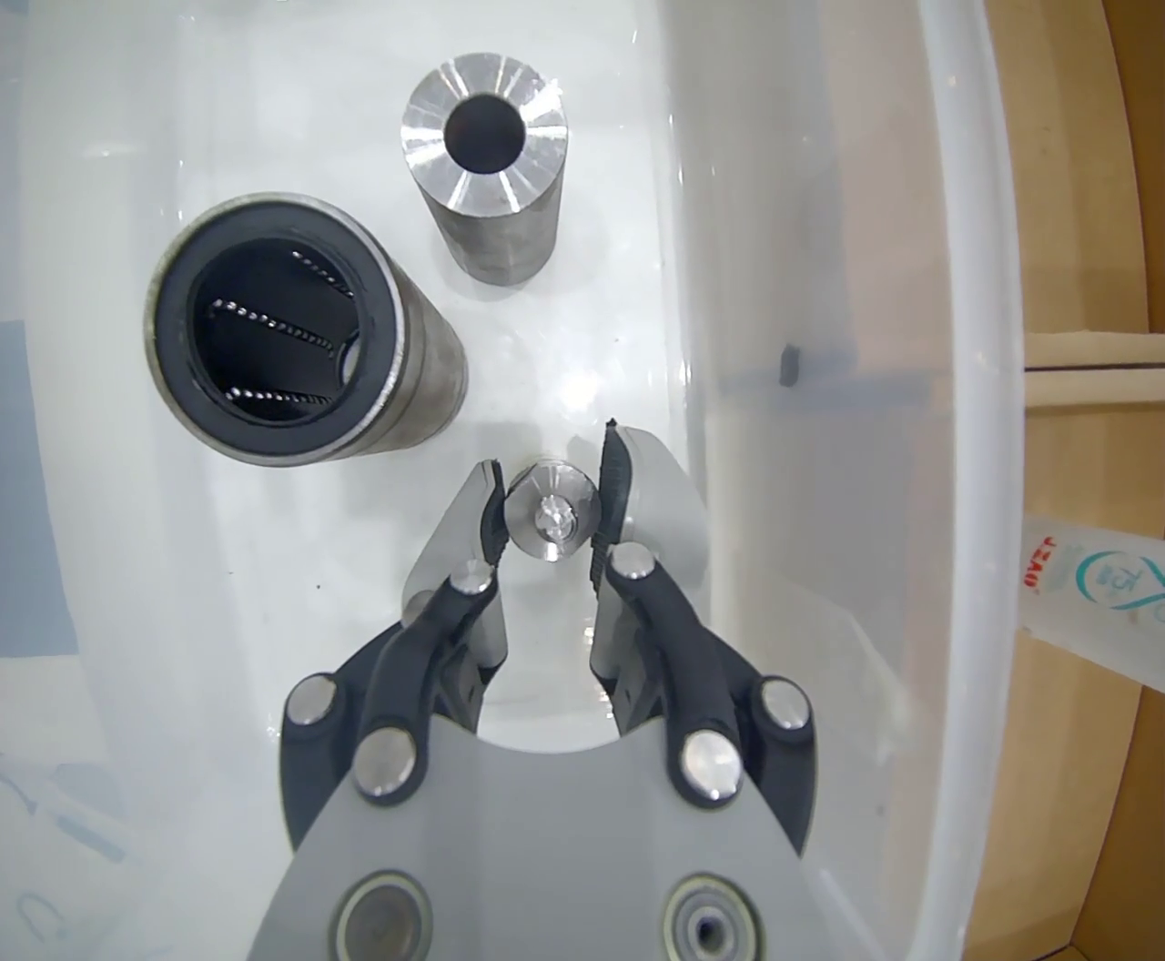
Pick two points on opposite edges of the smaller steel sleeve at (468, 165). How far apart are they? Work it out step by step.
True size ~ 3.6 cm
Endpoints: (405, 158), (562, 176)
Size in pixels = sqrt((562 - 405)**2 + (176 - 158)**2) = 158 px
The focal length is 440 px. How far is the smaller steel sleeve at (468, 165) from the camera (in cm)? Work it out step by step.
Depth = focal length * true size / size in pixels = 440 * 3.6 / 158 = 10.0 cm
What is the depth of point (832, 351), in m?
0.087
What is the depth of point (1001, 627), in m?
0.062
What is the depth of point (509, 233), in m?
0.109
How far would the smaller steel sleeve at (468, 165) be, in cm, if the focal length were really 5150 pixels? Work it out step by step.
Depth = focal length * true size / size in pixels = 5150 * 3.6 / 158 = 117.3 cm
